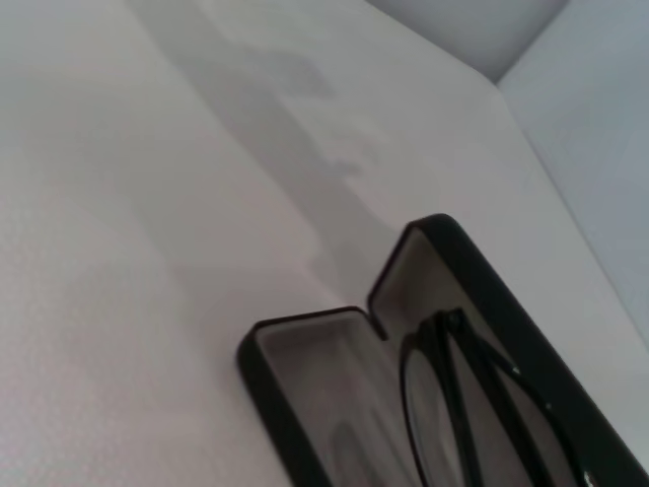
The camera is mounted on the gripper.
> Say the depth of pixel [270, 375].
0.190 m or so.
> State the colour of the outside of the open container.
The outside of the container is black.
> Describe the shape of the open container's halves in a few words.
Long with rounded corners
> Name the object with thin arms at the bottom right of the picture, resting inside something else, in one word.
Glasses
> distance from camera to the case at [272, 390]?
Roughly 0.189 m.
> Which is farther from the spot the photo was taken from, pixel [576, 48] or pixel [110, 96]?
Pixel [576, 48] is further.
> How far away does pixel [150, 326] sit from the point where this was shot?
I'd say 0.188 m.
